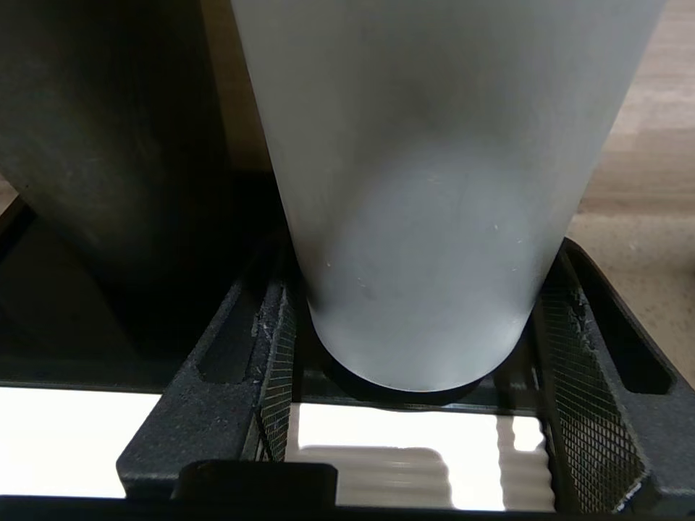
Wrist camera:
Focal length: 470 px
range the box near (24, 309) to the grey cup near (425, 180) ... 6.4 in
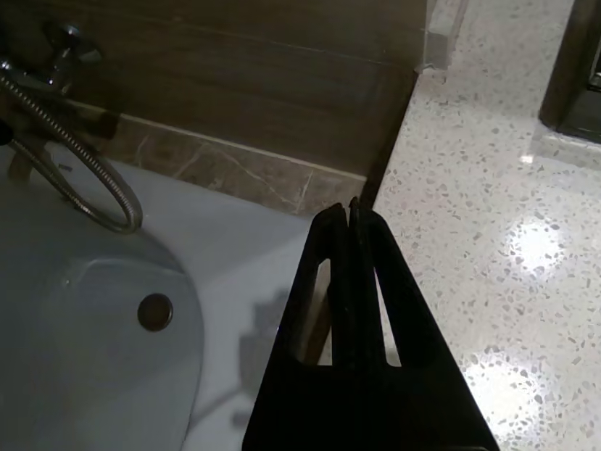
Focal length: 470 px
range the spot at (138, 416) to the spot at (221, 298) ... 21.1 in
